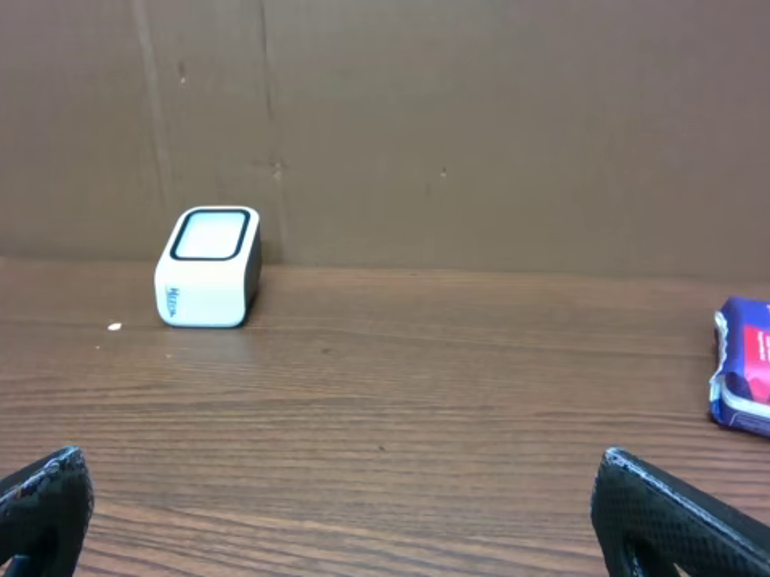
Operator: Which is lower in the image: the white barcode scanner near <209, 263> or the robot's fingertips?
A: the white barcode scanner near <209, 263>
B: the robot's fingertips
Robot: B
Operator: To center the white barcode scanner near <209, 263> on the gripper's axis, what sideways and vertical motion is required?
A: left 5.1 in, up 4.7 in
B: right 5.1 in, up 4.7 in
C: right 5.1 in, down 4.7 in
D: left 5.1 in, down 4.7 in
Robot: D
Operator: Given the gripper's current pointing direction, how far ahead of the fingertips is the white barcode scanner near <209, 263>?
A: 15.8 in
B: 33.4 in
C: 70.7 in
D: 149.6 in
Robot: A
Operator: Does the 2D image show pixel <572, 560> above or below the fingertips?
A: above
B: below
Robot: B
